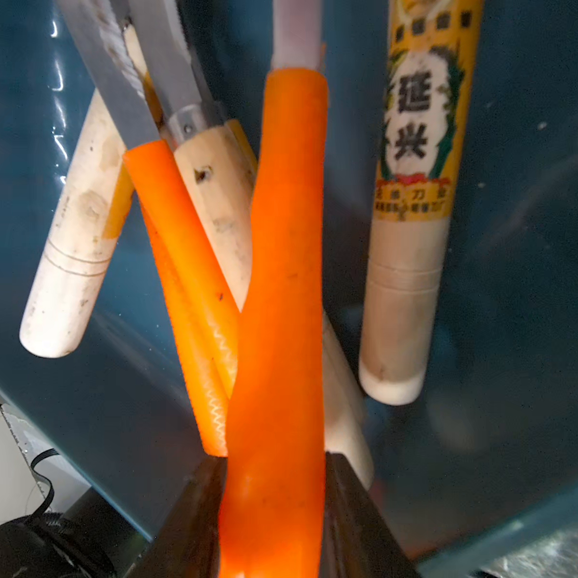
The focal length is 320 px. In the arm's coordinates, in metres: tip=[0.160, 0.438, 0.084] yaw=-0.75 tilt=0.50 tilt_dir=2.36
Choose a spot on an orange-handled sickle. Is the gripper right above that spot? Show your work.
Orange-handled sickle: pixel (150, 165)
Where the gripper would land: (275, 471)
Error right in the picture: about -0.057 m
Error up in the picture: about 0.075 m
Picture right, in the arm's axes = (cos(yaw), sin(yaw)) = (cos(-0.75), sin(-0.75)) = (0.732, -0.682)
Picture up, in the arm's axes = (-sin(yaw), cos(yaw)) = (0.682, 0.732)
Move = error right * picture right + error up * picture up = -0.057 * (0.732, -0.682) + 0.075 * (0.682, 0.732) = (0.009, 0.094) m
Target = tip + move = (0.160, 0.438) + (0.009, 0.094) = (0.169, 0.532) m
Distance to move = sqrt(0.009^2 + 0.094^2) = 0.094 m
Lined up (within 0.02 m)? 0.094 >= 0.02, so no
